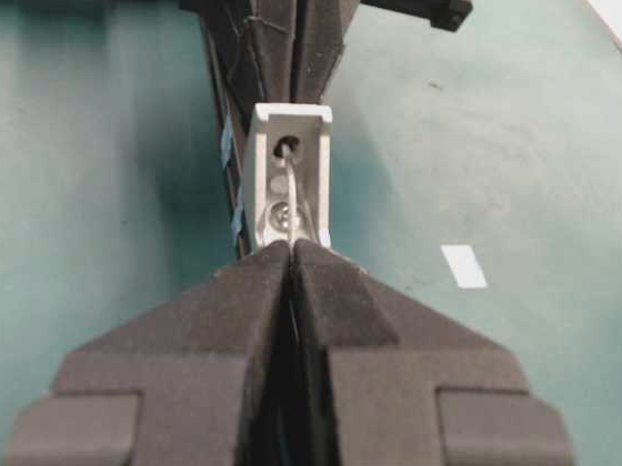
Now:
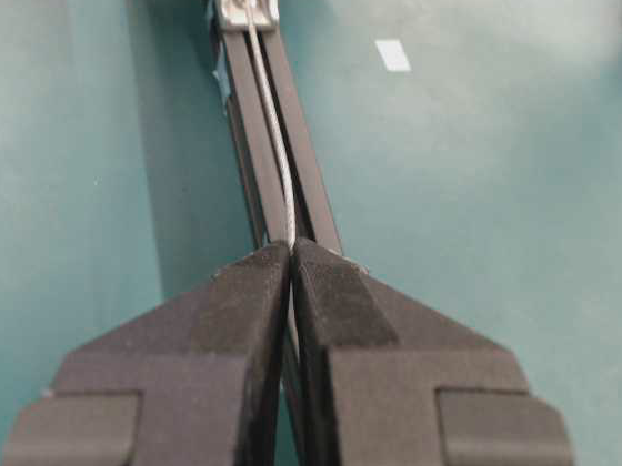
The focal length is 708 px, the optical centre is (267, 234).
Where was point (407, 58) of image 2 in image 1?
[481, 270]
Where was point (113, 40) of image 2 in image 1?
[114, 241]
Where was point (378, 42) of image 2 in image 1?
[445, 248]
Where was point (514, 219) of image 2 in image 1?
out of view
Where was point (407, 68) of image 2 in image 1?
[482, 284]
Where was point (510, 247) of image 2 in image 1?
out of view
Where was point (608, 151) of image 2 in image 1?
out of view
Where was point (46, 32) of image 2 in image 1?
[29, 229]
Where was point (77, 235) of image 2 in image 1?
out of view
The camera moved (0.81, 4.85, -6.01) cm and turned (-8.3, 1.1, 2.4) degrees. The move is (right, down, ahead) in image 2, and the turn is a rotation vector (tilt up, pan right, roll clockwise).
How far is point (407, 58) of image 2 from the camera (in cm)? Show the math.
In image 1: (481, 270)
Lens distortion: small
With the camera's turn undone = (481, 270) rotated by (8.3, -1.1, -2.4) degrees = (466, 159)
Parallax in y = 159 - 58 = 101 px
Pixels from centre = 159 - 234 = -75 px
Depth = (focal length * move down - pixels from centre * move ahead) / parallax = (708 * 4.85 - (-75) * (-6.01)) / 101 = (3433.8 - 450.75) / 101 = 2983.05 / 101 = 29.5 cm
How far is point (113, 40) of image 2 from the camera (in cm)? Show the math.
In image 1: (114, 241)
Lens distortion: small
With the camera's turn undone = (114, 241) rotated by (8.3, -1.1, -2.4) degrees = (97, 144)
Parallax in y = 144 - 40 = 104 px
Pixels from centre = 144 - 234 = -90 px
Depth = (focal length * move down - pixels from centre * move ahead) / parallax = (708 * 4.85 - (-90) * (-6.01)) / 104 = (3433.8 - 540.9) / 104 = 2892.9 / 104 = 27.8 cm
